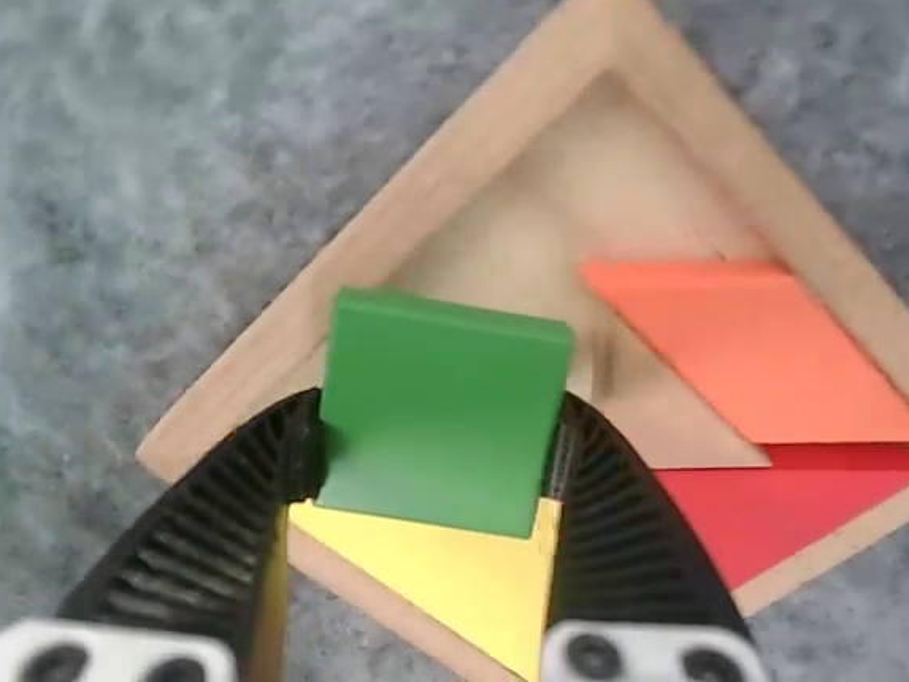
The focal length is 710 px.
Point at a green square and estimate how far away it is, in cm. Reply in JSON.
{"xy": [440, 392], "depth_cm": 11.0}
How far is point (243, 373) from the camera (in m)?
0.132
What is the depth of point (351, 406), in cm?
11.2
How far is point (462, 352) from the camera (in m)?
0.108
